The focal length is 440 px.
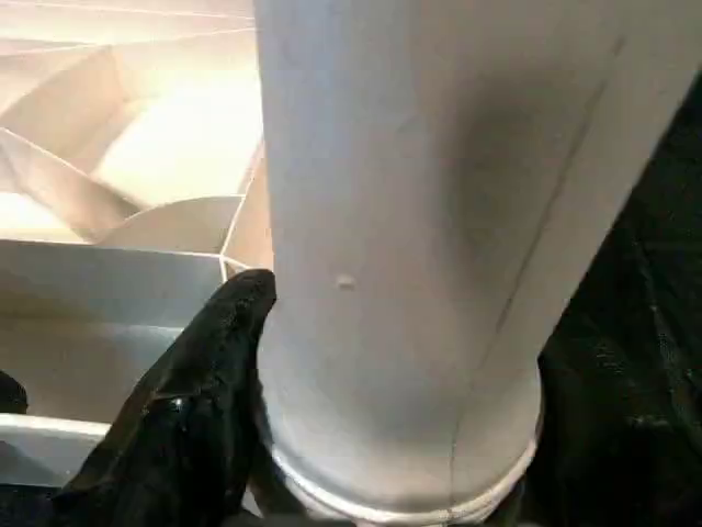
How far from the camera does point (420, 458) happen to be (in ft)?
0.249

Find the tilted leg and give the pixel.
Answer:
(406,220)

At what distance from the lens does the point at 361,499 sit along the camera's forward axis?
78mm

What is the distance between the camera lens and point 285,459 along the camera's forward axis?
0.080m

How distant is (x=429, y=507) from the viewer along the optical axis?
0.077 m

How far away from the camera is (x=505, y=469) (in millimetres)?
79

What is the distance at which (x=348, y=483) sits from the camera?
78mm

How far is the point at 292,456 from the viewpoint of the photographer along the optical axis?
0.261 ft

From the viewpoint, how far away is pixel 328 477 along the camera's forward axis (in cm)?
7.8
